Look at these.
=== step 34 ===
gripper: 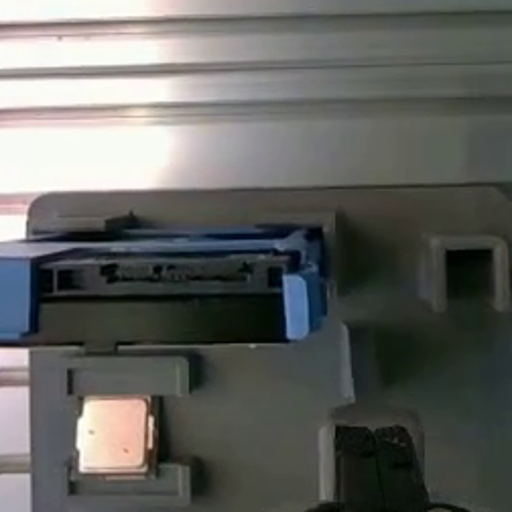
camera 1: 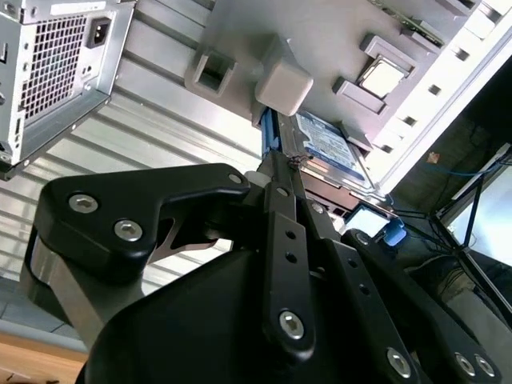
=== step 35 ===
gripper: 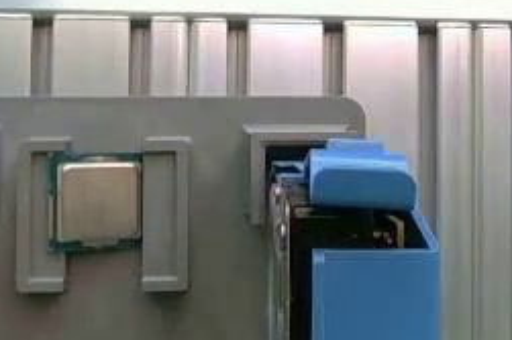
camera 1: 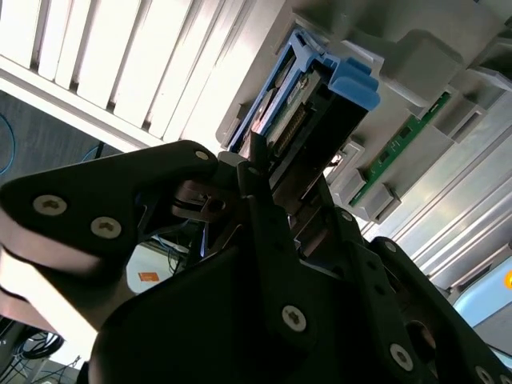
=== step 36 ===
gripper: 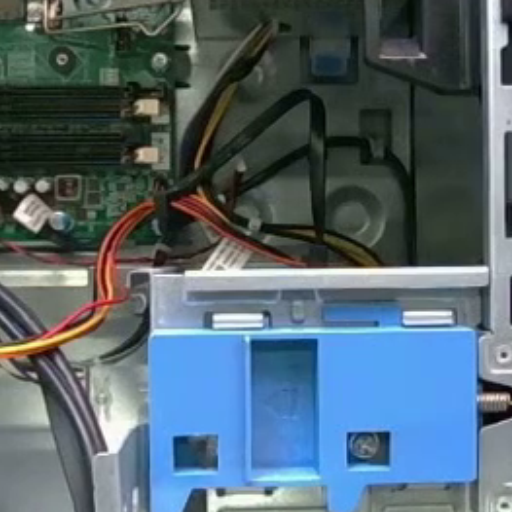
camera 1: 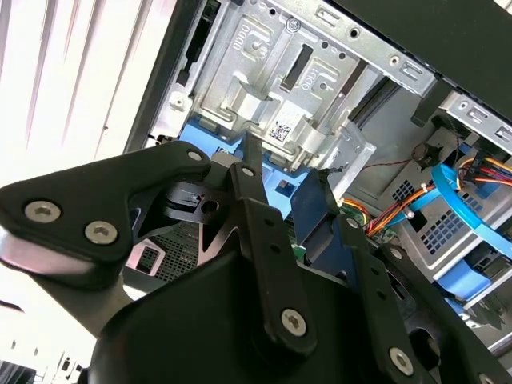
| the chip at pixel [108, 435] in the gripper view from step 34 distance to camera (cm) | 34.7 |
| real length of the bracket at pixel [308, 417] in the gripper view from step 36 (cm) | 8.0 |
